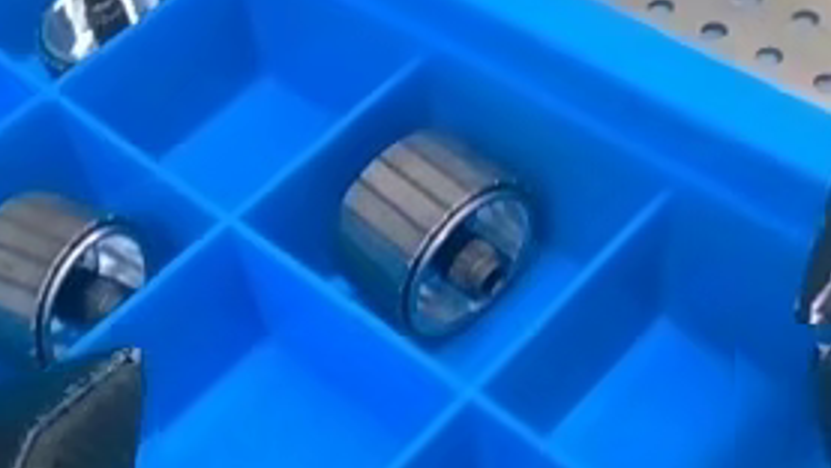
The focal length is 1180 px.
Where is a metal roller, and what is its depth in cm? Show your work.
Pixel: (433, 223)
Edge pixels: (358, 178), (506, 289)
Size in pixels = sqrt((506 - 358)**2 + (289 - 178)**2) = 185 px
Physical size ~ 3.5 cm
Distance = focal length * physical size / size in pixels = 1180 * 3.5 / 185 = 22.3 cm
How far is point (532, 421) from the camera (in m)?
0.201
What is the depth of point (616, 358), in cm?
21.2
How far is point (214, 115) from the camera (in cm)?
26.9
